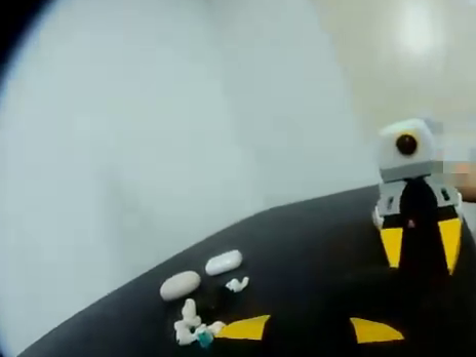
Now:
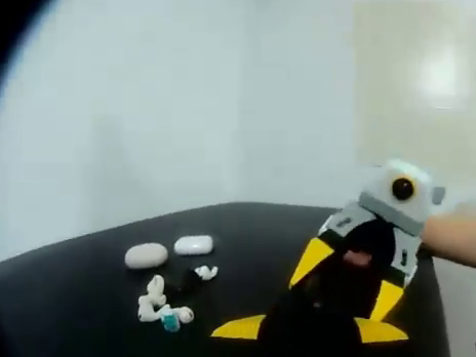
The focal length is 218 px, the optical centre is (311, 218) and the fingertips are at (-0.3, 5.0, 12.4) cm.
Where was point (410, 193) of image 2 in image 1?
[415, 144]
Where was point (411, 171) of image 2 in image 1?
[409, 125]
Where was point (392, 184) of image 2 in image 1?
[396, 144]
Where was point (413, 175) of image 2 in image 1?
[411, 128]
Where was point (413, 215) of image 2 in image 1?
[425, 158]
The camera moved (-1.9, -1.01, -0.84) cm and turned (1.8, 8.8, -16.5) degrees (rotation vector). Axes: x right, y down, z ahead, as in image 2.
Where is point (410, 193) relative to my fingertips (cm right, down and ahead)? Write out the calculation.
Same point in image 1: (415, 144)
Lens distortion: too large to triangulate
Depth by eye: about 20.0 cm
Right of the camera: about 10.0 cm
Down from the camera: about -2.5 cm
Offset = (right, down, depth) - fingertips = (10.0, -2.5, 20.0) - (-0.3, 5.0, 12.4) = (10.3, -7.5, 7.6) cm
Between the fingers? no
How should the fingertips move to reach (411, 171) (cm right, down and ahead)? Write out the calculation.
Same point in image 1: (409, 125)
Lens distortion: too large to triangulate
Depth by eye: about 19.7 cm
Right of the camera: about 10.0 cm
Down from the camera: about -4.6 cm
Offset = (right, down, depth) - fingertips = (10.0, -4.6, 19.7) - (-0.3, 5.0, 12.4) = (10.3, -9.6, 7.3) cm
Between the fingers? no
